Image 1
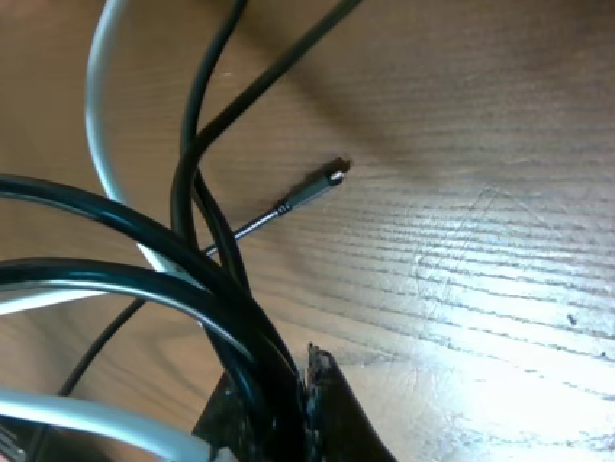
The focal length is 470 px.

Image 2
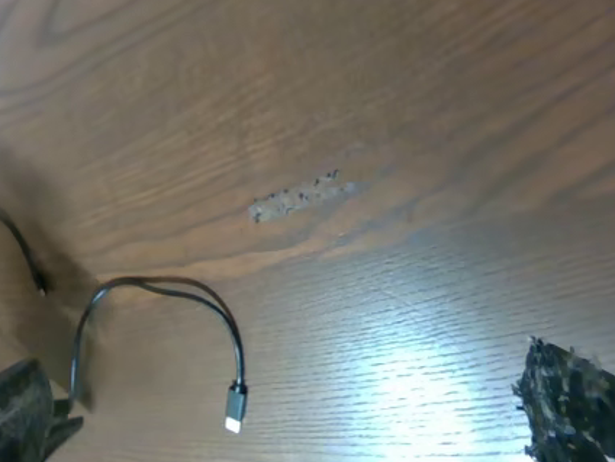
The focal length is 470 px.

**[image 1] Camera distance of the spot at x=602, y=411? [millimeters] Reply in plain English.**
The spot at x=602, y=411 appears at a camera distance of 169 mm.

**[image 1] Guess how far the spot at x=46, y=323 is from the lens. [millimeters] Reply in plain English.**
The camera sees the spot at x=46, y=323 at a depth of 395 mm.

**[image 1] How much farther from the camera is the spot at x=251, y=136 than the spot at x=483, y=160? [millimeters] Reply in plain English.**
Relative to the spot at x=483, y=160, the spot at x=251, y=136 is further back by 48 mm.

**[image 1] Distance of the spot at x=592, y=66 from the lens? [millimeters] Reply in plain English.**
The range from the camera to the spot at x=592, y=66 is 140 mm.

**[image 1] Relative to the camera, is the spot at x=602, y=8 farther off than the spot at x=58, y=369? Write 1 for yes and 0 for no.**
0

